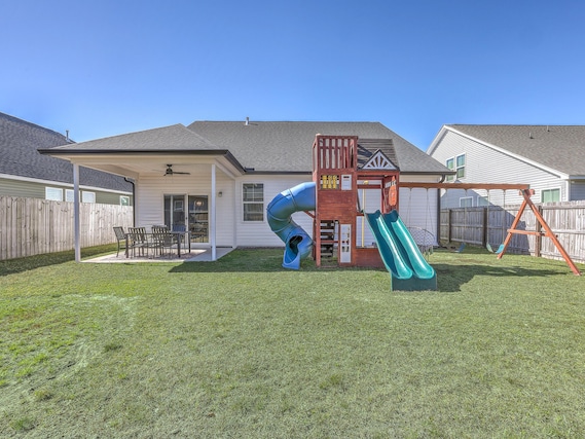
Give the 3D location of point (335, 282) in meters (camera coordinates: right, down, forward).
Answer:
(0.85, 1.24, 6.23)

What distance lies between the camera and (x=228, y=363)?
9.31ft

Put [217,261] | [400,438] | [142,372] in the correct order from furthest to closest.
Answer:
[217,261]
[142,372]
[400,438]

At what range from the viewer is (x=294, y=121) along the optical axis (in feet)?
54.2

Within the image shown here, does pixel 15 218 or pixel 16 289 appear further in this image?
pixel 15 218

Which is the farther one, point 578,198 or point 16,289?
point 578,198

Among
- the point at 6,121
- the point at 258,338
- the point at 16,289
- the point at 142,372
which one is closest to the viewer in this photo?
the point at 142,372

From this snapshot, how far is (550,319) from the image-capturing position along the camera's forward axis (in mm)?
4079

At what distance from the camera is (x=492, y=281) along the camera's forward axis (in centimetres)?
632

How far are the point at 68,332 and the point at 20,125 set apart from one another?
17440mm

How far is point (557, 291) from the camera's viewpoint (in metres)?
5.56

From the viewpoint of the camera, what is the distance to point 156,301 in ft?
16.0

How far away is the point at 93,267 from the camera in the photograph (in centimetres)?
786

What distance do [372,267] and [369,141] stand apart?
12.3 feet

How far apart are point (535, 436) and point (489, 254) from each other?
9.81 metres

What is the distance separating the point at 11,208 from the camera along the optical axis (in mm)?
9265

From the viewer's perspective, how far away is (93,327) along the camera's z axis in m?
3.75

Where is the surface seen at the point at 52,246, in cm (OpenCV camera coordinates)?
(-835, 93, 1090)

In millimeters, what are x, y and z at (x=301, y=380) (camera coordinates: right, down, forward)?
(74, 1304, 2544)

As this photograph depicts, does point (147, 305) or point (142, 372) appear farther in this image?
point (147, 305)

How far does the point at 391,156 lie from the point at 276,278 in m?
4.83

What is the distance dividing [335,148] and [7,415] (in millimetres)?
7374

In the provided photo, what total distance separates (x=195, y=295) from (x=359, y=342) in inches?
119
